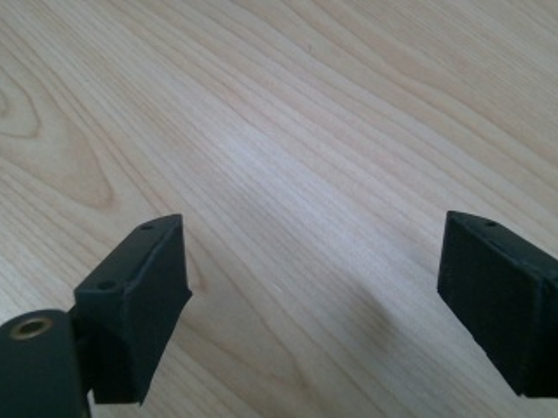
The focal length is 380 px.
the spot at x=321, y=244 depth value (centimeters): 12.5
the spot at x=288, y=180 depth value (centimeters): 13.4
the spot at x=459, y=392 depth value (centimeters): 11.3
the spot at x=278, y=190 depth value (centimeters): 13.1
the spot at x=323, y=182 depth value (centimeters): 13.5
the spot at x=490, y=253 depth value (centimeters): 7.6
